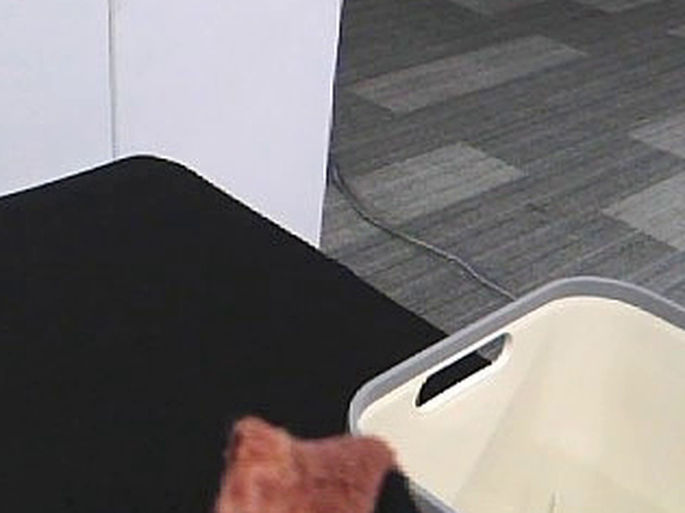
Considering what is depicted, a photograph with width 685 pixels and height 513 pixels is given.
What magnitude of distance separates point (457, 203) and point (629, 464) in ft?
6.586

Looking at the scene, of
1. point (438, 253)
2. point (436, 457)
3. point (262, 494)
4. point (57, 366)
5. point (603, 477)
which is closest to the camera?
point (262, 494)

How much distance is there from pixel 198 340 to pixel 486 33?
3040mm

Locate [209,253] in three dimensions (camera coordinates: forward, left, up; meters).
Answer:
(1.066, 0.132, 0.003)

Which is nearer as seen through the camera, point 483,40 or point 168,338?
point 168,338

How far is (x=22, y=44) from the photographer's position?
1110 millimetres

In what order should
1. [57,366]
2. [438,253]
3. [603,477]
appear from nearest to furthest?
1. [603,477]
2. [57,366]
3. [438,253]

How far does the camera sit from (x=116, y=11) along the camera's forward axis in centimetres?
118.0

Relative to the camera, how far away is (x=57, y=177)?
121.0 cm

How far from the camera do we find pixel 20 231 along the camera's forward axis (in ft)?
3.515

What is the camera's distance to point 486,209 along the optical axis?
267.2 cm

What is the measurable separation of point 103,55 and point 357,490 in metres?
1.142

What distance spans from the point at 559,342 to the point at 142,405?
34.8 centimetres

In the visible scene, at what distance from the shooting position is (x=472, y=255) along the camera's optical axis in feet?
8.111

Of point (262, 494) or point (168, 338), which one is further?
point (168, 338)

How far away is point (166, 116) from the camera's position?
129.3cm

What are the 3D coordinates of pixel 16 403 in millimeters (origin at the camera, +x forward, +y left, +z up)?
(845, 257, -116)

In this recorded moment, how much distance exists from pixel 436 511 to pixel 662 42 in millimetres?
3611

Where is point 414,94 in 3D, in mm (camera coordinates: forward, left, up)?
(3278, -219, 494)

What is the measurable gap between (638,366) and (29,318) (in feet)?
1.744

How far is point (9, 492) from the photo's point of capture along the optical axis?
0.760 meters

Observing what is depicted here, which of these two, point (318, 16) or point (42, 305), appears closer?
point (42, 305)

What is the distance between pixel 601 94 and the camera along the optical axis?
3367 millimetres
